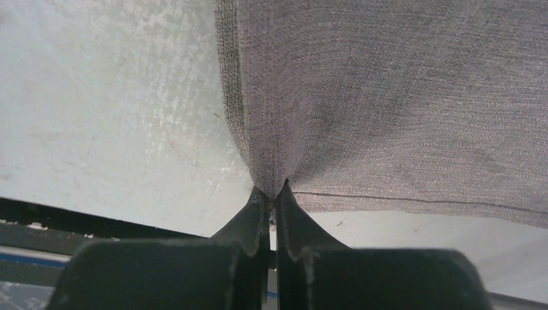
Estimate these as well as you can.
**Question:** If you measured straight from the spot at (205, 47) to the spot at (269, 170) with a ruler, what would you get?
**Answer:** approximately 62 mm

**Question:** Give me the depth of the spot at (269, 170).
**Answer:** approximately 134 mm

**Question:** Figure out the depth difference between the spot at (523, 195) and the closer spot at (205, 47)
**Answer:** approximately 64 mm

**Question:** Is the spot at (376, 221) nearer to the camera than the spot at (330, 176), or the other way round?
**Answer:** the spot at (330, 176)

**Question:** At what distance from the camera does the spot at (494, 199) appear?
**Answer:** approximately 166 mm

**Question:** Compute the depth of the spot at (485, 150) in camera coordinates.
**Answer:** approximately 135 mm

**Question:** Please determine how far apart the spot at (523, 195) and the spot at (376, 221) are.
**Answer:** approximately 85 mm

